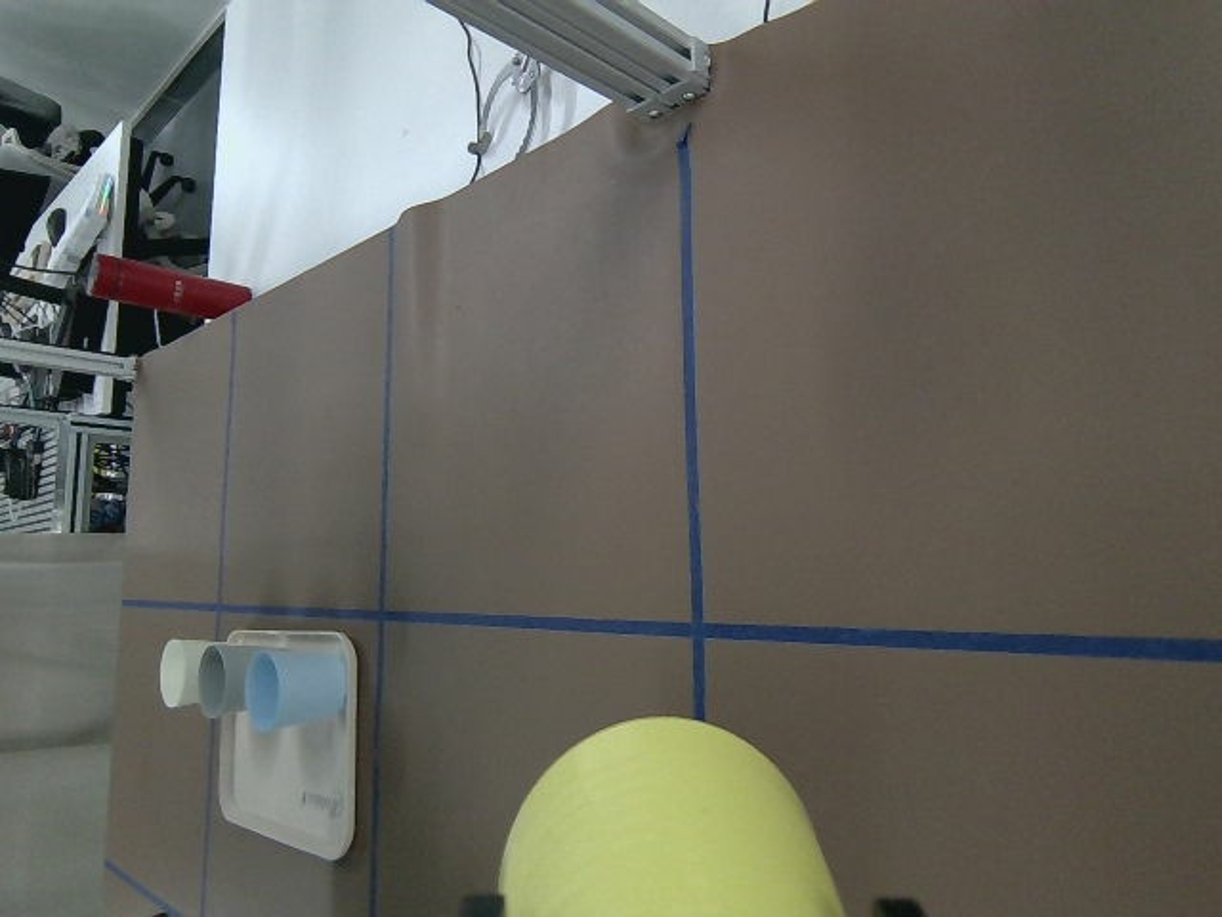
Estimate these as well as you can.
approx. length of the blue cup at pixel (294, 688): 4 inches
